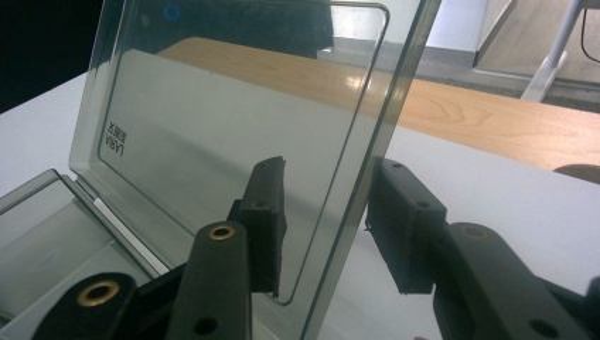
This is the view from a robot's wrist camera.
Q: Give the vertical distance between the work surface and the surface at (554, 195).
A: 0.0 cm
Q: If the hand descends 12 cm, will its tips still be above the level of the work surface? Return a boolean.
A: false
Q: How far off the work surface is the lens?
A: 14.9 cm
